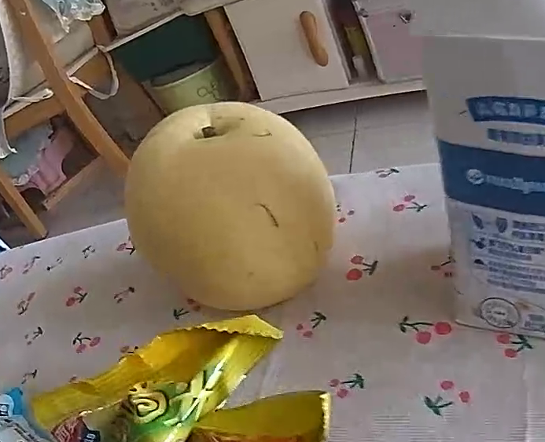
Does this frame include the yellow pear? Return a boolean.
True
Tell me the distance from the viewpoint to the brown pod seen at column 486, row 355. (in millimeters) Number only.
Not found
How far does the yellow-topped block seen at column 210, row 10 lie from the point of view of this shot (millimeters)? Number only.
Not visible
